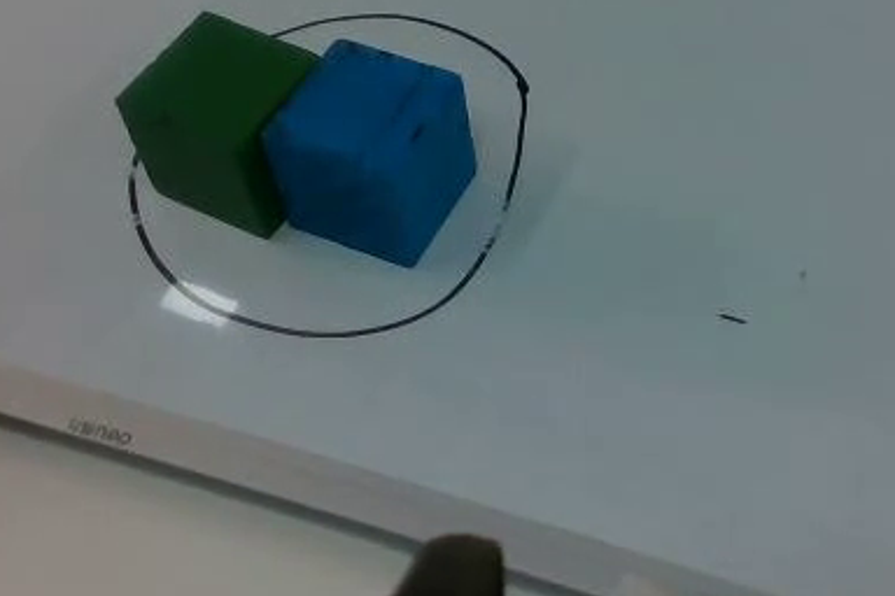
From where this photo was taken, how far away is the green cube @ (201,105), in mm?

477 millimeters.

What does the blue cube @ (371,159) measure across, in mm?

72 millimeters.

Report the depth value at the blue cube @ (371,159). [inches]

18.0 inches.

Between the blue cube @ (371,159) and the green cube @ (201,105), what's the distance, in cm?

6.6 centimeters.

